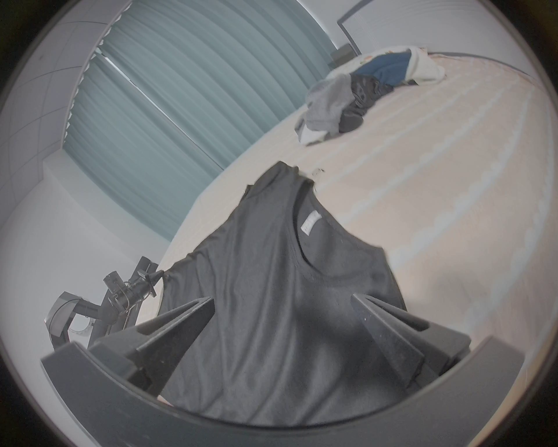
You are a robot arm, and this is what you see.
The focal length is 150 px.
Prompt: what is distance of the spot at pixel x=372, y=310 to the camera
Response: around 6.6cm

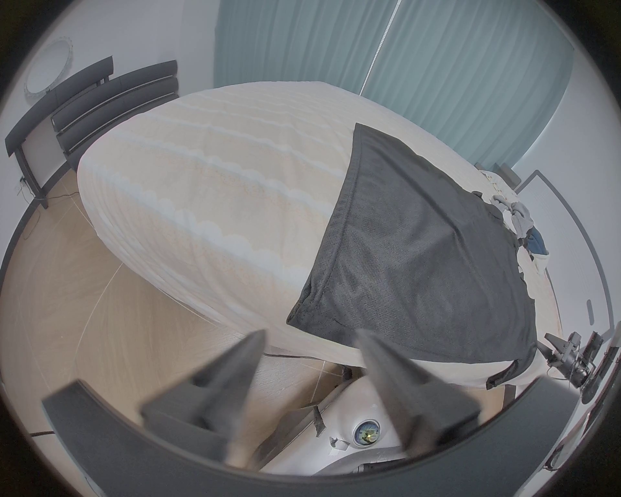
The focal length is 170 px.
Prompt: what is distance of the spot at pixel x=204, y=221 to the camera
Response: around 12.7cm

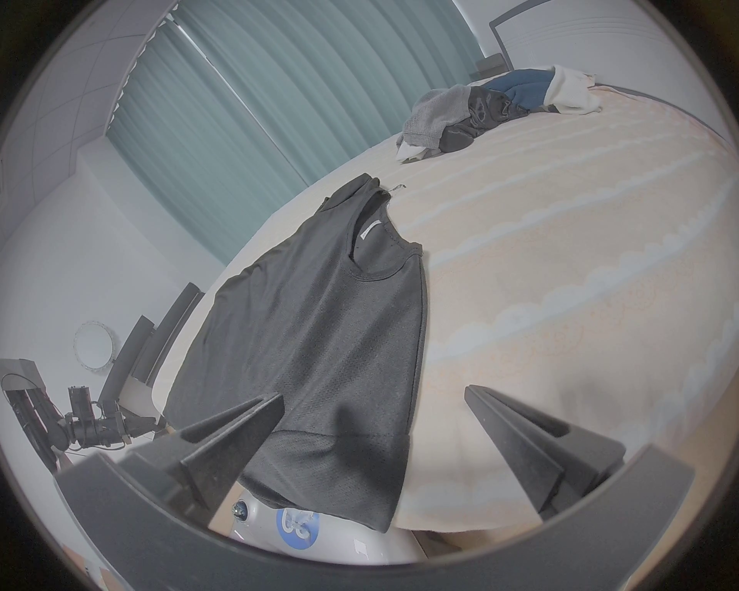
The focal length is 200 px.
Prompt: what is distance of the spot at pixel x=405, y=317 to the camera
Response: around 13.1cm

